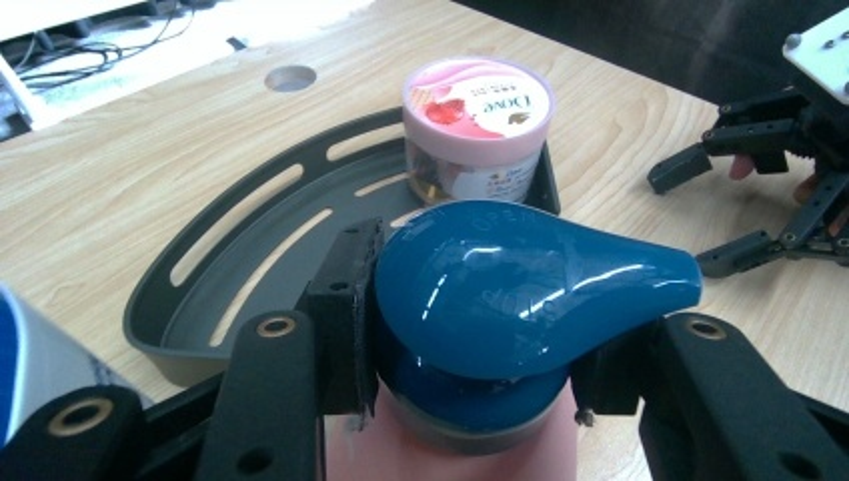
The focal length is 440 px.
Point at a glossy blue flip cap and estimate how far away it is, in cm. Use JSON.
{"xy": [511, 287], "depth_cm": 7.5}
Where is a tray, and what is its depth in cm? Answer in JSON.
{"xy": [255, 267], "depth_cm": 27.4}
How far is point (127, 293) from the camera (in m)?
0.261
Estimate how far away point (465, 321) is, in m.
0.073
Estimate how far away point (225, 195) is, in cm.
26.1
